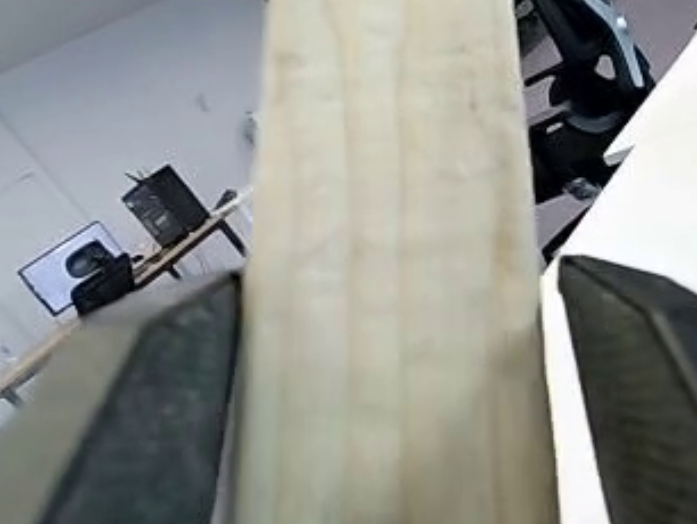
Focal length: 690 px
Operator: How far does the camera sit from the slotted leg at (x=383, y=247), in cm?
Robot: I'd say 9.2 centimeters.
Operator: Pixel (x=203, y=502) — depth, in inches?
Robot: Estimated at 3.1 inches.
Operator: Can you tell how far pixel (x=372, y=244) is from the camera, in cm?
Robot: About 9.2 centimeters from the camera.
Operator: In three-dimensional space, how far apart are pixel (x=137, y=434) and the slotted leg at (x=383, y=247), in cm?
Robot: Roughly 4.1 centimeters.
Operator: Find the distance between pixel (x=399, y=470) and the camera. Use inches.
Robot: The camera is 3.2 inches from pixel (x=399, y=470).
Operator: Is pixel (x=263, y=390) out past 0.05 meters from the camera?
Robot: yes
